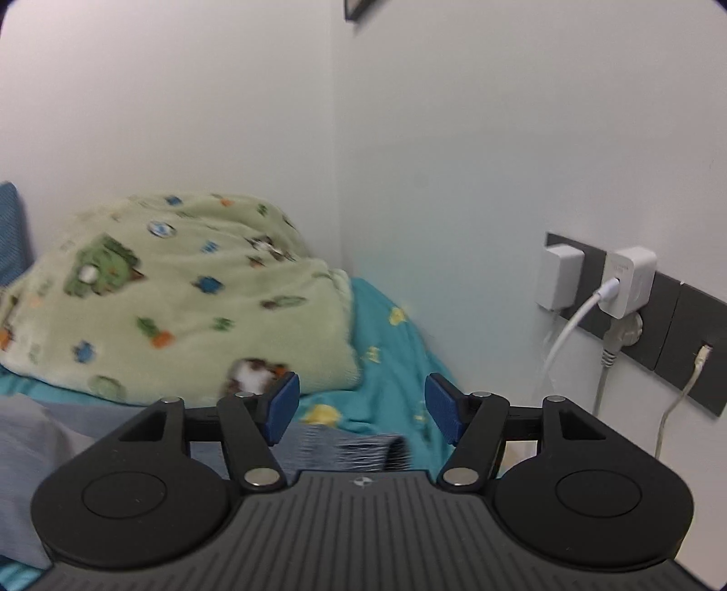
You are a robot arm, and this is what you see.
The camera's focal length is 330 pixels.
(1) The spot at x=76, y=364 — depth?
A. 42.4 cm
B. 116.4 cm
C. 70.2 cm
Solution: A
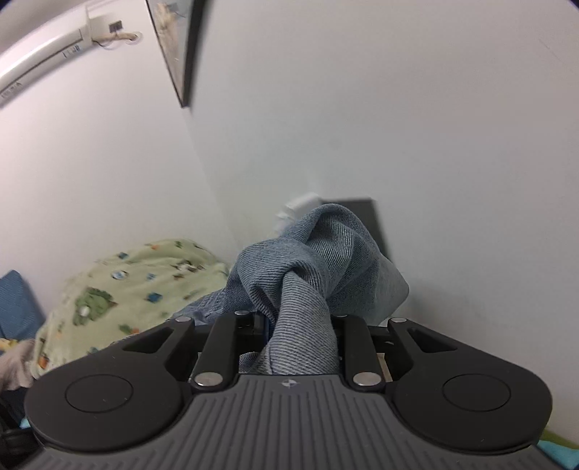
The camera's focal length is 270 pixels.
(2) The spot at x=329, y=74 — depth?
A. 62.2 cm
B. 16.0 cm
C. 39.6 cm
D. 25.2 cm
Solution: D
